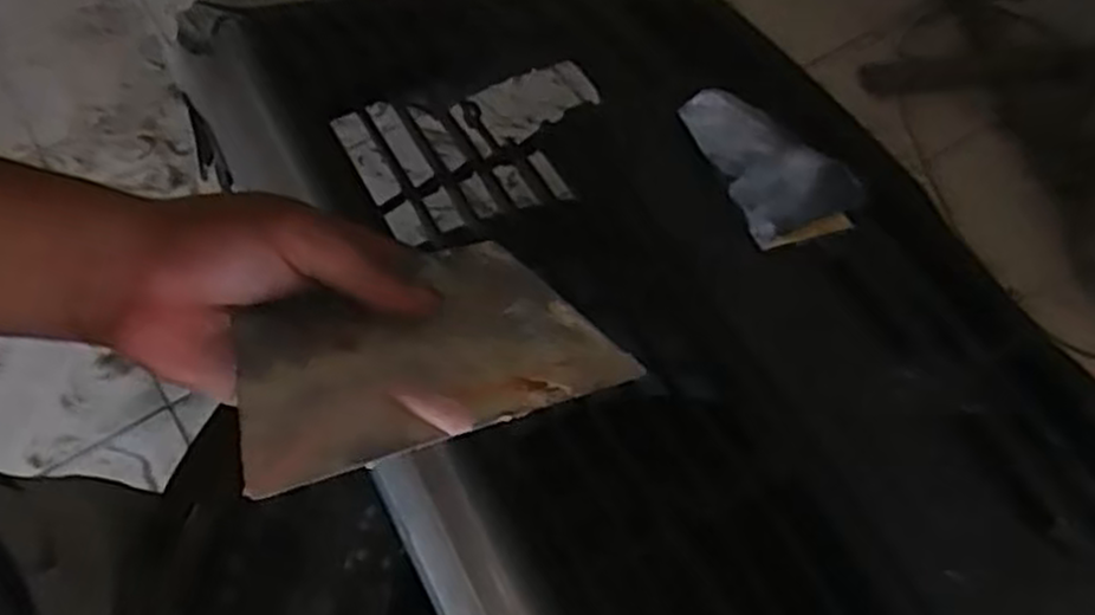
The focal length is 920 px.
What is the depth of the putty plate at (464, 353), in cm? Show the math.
Edges: (243, 495), (646, 371)
True size ≈ 15.5 cm
Apparent size = √((646 - 243)² + (495 - 371)²) = 422 px
Distance = focal length × true size / apparent size = 920 × 15.5 / 422 = 33.8 cm
